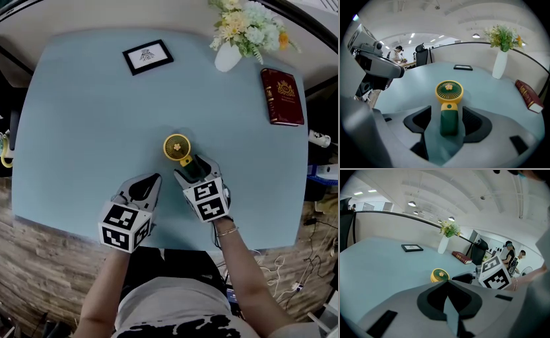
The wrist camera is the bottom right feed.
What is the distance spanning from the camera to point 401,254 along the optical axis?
28.2 cm

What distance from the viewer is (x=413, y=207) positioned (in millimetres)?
3942

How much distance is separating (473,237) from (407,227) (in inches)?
189.53

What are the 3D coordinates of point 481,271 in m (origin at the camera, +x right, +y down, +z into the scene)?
(0.096, 0.047, 0.122)

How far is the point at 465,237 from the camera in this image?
13.950 feet

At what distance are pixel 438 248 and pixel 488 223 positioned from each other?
371.9 centimetres

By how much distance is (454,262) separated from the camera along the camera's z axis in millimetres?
461

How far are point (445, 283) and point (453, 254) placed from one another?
55.1 centimetres

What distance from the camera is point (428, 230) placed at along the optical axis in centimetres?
54.9

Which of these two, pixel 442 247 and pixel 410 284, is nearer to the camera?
pixel 410 284

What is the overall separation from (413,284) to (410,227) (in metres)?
0.535

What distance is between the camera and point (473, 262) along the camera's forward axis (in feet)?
2.977

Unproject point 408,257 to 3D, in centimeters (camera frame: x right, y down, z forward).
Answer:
(-21.8, 2.0, 29.2)

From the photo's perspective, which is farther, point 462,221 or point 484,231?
point 462,221

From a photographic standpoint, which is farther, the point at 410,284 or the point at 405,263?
the point at 405,263

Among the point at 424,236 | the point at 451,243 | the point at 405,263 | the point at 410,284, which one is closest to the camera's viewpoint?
the point at 410,284

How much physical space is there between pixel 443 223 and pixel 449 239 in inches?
12.58

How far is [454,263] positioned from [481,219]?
158.85 inches

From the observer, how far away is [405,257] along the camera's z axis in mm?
277

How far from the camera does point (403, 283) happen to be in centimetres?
15.0

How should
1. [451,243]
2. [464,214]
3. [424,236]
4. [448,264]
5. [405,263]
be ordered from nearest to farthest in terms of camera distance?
[405,263]
[448,264]
[424,236]
[451,243]
[464,214]

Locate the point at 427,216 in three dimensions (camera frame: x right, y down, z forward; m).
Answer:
(-1.912, -3.971, 4.878)

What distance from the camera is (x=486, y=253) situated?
1.410 m
